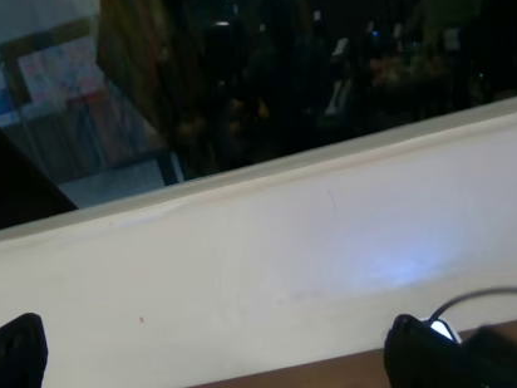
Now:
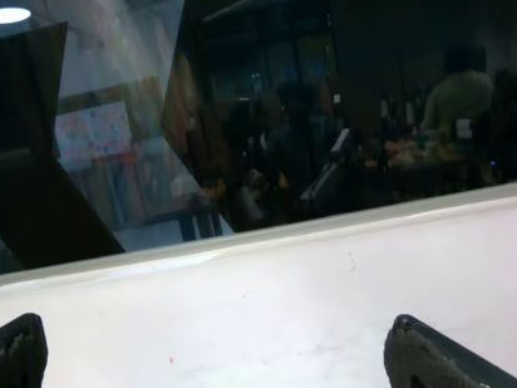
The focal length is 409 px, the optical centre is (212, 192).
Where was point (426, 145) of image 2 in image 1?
[411, 60]
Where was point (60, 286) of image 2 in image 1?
[10, 253]
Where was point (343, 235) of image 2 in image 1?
[318, 172]
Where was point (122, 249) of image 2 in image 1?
[74, 206]
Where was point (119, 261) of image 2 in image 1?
[73, 219]
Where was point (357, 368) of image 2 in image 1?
[337, 308]
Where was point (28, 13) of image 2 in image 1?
out of view
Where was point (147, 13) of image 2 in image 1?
out of view
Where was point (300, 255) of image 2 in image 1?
[272, 197]
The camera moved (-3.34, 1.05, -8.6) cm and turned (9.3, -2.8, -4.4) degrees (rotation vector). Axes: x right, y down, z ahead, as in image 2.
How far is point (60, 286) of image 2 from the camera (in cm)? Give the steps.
Same point in image 1: (10, 253)
Lens distortion: small
Corrected for the turn = (10, 253) rotated by (-9.3, 2.8, 4.4) degrees = (21, 305)
Disparity in x = 21 − 60 = -39 px
Pixels from centre = 21 − 212 = -191 px
Depth = (focal length × move right − pixels from centre × move ahead) ÷ disparity = (409 × (-3.34) − (-191) × (-8.6)) ÷ (-39) = (-1366.06 − 1642.6) ÷ (-39) = -3008.66 ÷ (-39) = 77.1 cm
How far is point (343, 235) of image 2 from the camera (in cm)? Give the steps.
Same point in image 1: (318, 172)
Lens distortion: small
Corrected for the turn = (318, 172) rotated by (-9.3, 2.8, 4.4) degrees = (339, 248)
Disparity in y = 248 − 235 = 13 px
Pixels from centre = 248 − 192 = 56 px
Depth = (focal length × move down − pixels from centre × move ahead) ÷ disparity = (409 × 1.05 − 56 × (-8.6)) ÷ 13 = (429.45 − (-481.6)) ÷ 13 = 911.05 ÷ 13 = 70.1 cm
